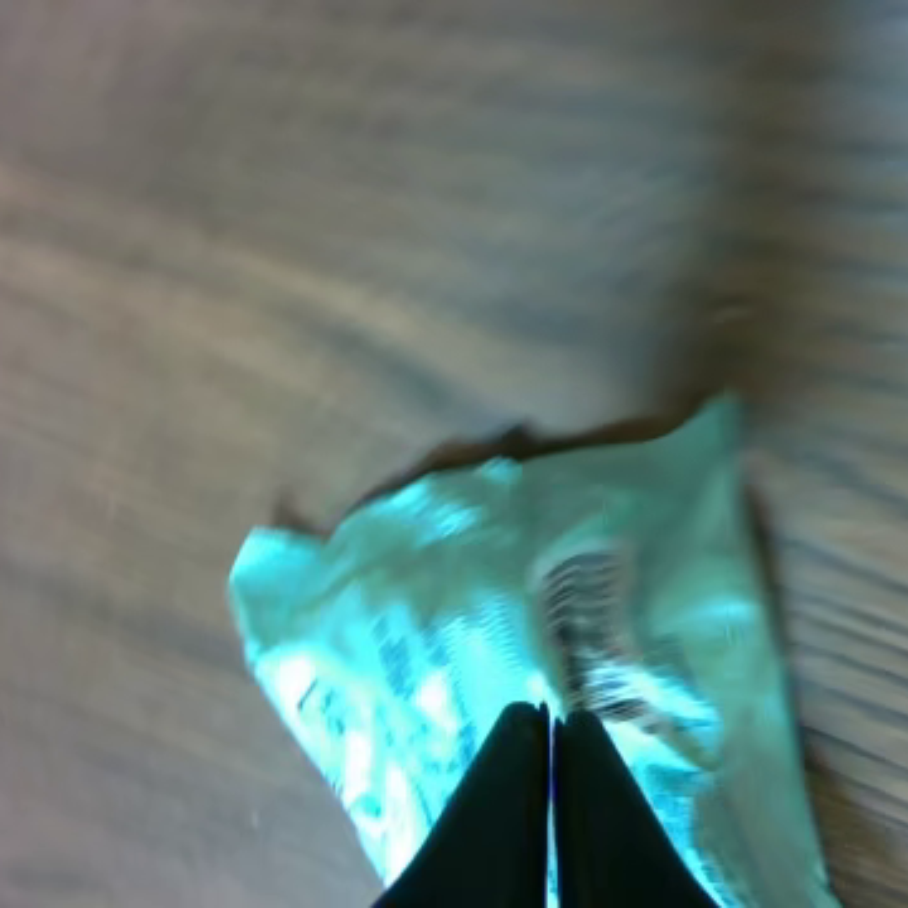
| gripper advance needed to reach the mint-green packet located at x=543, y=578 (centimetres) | 2.7 |
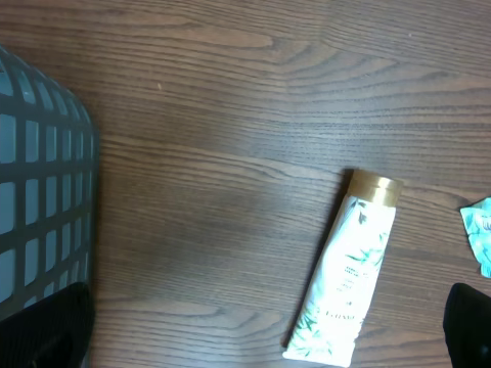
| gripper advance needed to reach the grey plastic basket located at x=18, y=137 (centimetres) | 10.0 |
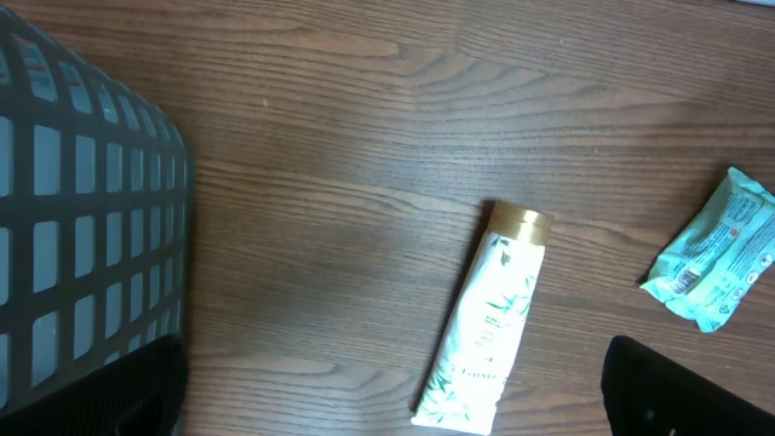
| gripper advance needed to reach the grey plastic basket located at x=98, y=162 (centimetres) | 10.1 |
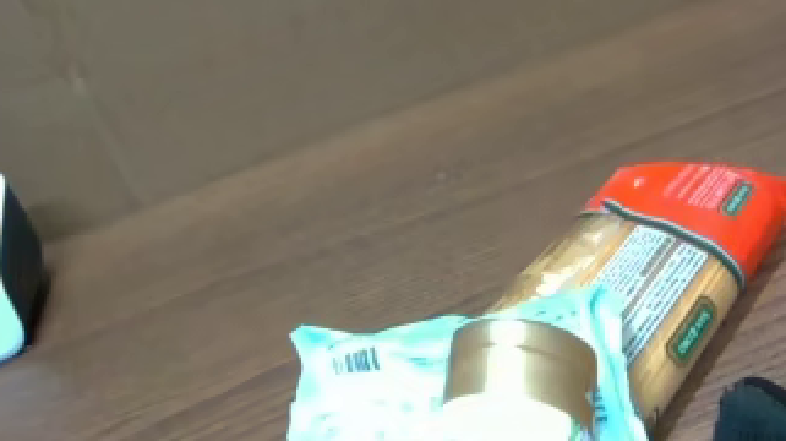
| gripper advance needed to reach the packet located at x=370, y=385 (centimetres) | 15.2 |
